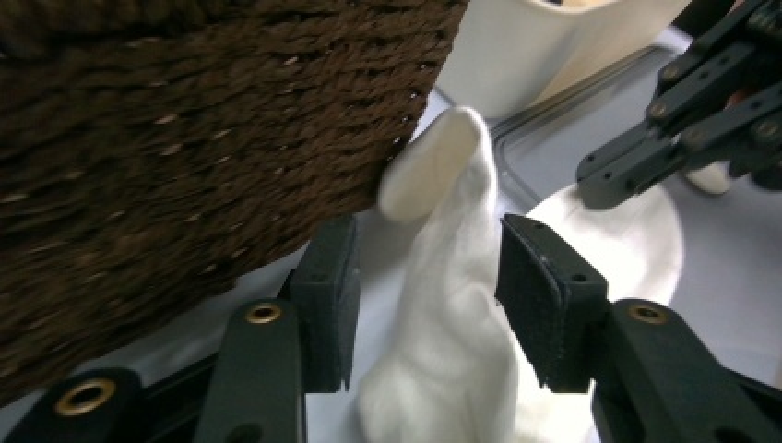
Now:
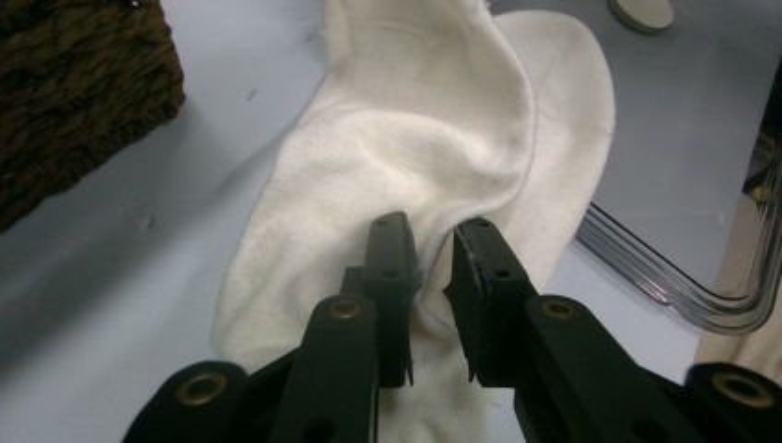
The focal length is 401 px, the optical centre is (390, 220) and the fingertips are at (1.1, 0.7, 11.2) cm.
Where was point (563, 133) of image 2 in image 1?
[641, 266]
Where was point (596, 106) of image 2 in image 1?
[668, 250]
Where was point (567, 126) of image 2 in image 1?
[644, 261]
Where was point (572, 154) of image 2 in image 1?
[647, 280]
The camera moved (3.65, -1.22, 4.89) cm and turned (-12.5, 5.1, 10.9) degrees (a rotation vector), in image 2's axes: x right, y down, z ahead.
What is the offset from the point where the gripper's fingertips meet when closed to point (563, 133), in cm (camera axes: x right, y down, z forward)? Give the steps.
In image 1: (641, 266)
Lens distortion: small, but there's too little parallax to triangulate reliably
Depth ≈ 12.0 cm
Right of the camera = (x - centre x) * depth / focal length = (563 - 390) * 12.0 / 401 = 5.2 cm
Down from the camera = (y - centre y) * depth / focal length = (133 - 220) * 12.0 / 401 = -2.6 cm
From the fingertips = (right, down, depth) - fingertips = (5.2, -2.6, 12.0) - (1.1, 0.7, 11.2) = (4.1, -3.3, 0.8) cm
If I closed now, would that point be between the fingertips? no
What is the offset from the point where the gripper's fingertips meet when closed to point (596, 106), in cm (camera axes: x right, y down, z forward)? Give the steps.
In image 1: (668, 250)
Lens distortion: small, but there's too little parallax to triangulate reliably
Depth ≈ 12.6 cm
Right of the camera = (x - centre x) * depth / focal length = (596 - 390) * 12.6 / 401 = 6.5 cm
Down from the camera = (y - centre y) * depth / focal length = (106 - 220) * 12.6 / 401 = -3.6 cm
From the fingertips = (right, down, depth) - fingertips = (6.5, -3.6, 12.6) - (1.1, 0.7, 11.2) = (5.4, -4.3, 1.4) cm
If I closed now, would that point be between the fingertips? no
